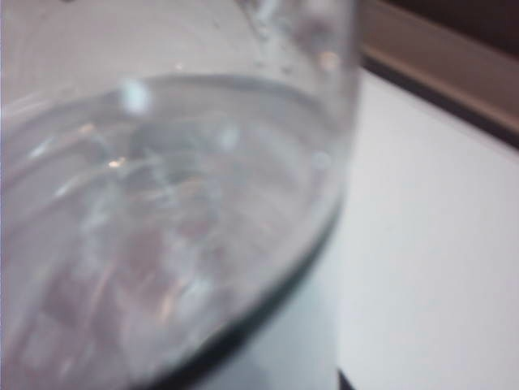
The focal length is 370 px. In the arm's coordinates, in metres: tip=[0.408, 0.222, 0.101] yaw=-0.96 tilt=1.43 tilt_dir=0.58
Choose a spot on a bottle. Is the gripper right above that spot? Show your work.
Bottle: at (162, 219)
Going straight down, the gripper lands: below the image
Error right in the image ≈ -0.040 m
Error up in the image ≈ 0.114 m
Image right, in the arm's axes = (cos(yaw), sin(yaw)) = (cos(-0.96), sin(-0.96)) = (0.574, -0.819)
Image up, in the arm's axes = (-sin(yaw), cos(yaw)) = (0.819, 0.574)
Move = error right × image right + error up × image up = -0.040 × (0.574, -0.819) + 0.114 × (0.819, 0.574) = (0.070, 0.098) m
New position = tip + move = (0.408, 0.222) + (0.070, 0.098) = (0.478, 0.320) m
Distance to move = √(0.070² + 0.098²) = 0.120 m
Lined up (within 0.02 m)? 0.120 ≥ 0.02, so no
